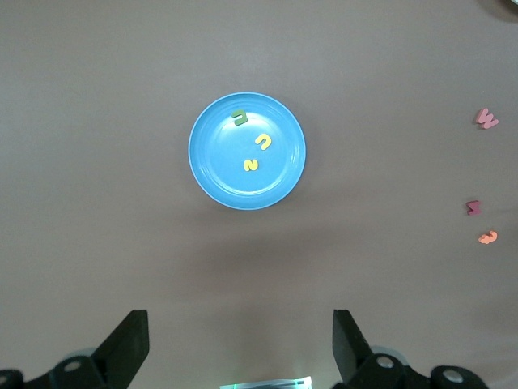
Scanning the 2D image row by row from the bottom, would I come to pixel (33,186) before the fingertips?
no
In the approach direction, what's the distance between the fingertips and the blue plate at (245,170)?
39.4 centimeters
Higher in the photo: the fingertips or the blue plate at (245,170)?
the blue plate at (245,170)
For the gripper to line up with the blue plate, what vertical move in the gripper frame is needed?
7.6 centimeters up
